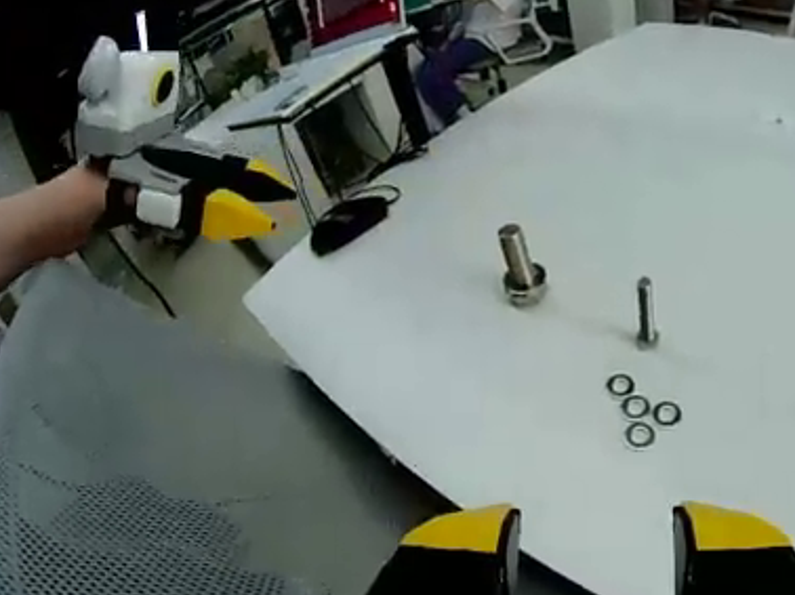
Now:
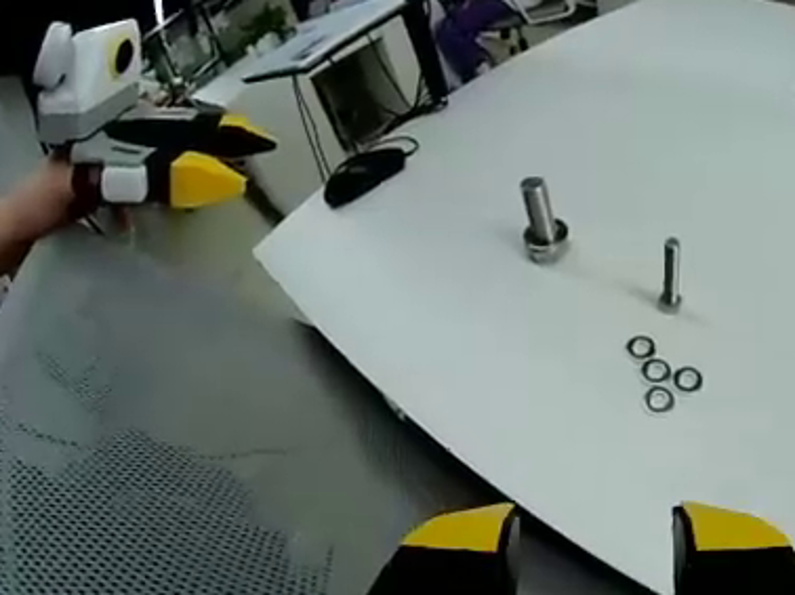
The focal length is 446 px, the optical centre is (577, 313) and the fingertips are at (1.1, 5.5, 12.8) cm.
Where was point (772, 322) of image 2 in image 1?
[749, 352]
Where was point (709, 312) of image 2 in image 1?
[687, 345]
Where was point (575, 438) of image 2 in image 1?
[560, 476]
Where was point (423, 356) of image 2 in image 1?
[411, 401]
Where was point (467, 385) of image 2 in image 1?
[454, 429]
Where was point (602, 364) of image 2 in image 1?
[581, 404]
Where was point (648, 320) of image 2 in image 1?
[627, 358]
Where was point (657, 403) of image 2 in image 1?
[638, 438]
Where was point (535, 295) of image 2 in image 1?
[515, 339]
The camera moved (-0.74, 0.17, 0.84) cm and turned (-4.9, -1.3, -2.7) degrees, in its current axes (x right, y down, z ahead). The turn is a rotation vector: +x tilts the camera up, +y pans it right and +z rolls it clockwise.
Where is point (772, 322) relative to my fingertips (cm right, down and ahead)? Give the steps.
In image 1: (749, 352)
Lens distortion: too large to triangulate
Depth ≈ 28.2 cm
Right of the camera ≈ 13.2 cm
Down from the camera ≈ 0.6 cm
Offset = (right, down, depth) − fingertips = (13.2, 0.6, 28.2) − (1.1, 5.5, 12.8) = (12.1, -4.9, 15.4) cm
Between the fingers? no
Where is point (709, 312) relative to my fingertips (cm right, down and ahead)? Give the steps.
In image 1: (687, 345)
Lens distortion: too large to triangulate
Depth ≈ 29.6 cm
Right of the camera ≈ 9.0 cm
Down from the camera ≈ -0.1 cm
Offset = (right, down, depth) − fingertips = (9.0, -0.1, 29.6) − (1.1, 5.5, 12.8) = (7.9, -5.6, 16.8) cm
Between the fingers? no
